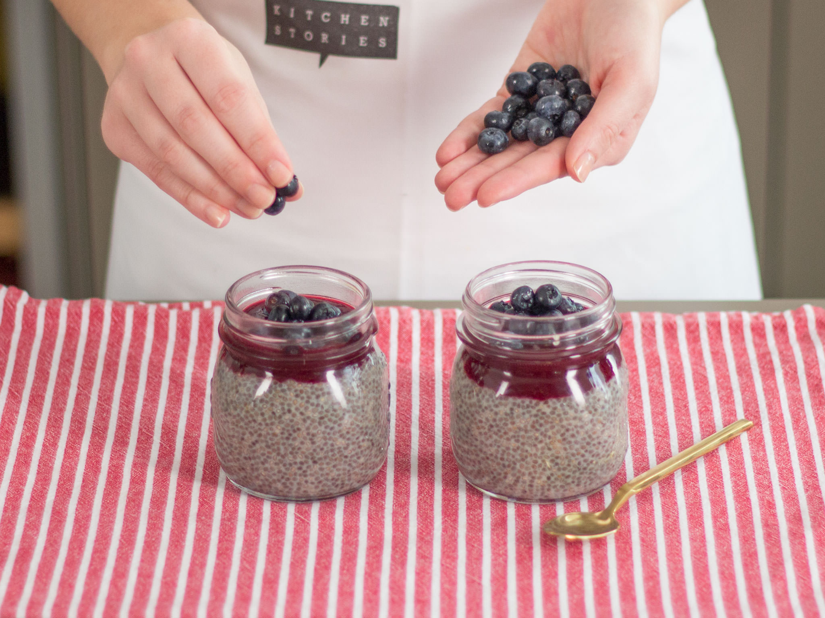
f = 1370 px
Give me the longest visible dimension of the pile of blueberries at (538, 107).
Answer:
About 0.059m.
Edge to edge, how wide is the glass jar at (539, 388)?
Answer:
About 0.069m.
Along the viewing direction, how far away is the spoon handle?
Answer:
About 0.570m.
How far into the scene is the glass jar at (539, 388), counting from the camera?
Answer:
About 0.530m.
